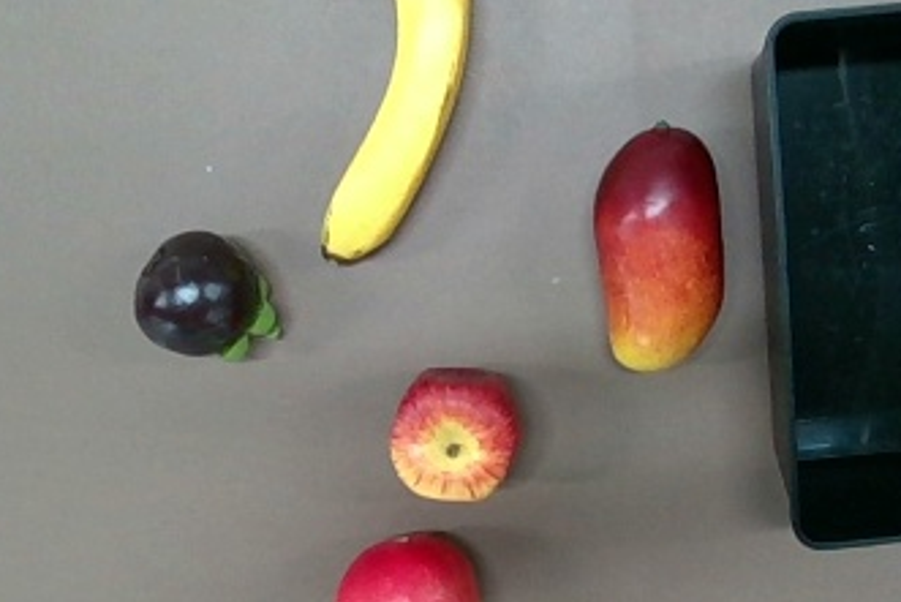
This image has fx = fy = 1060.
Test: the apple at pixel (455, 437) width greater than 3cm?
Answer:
yes
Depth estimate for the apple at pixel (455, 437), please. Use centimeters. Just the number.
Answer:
52
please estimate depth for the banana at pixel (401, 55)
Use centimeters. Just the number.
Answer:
50
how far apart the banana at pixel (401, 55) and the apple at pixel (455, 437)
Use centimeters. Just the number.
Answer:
18
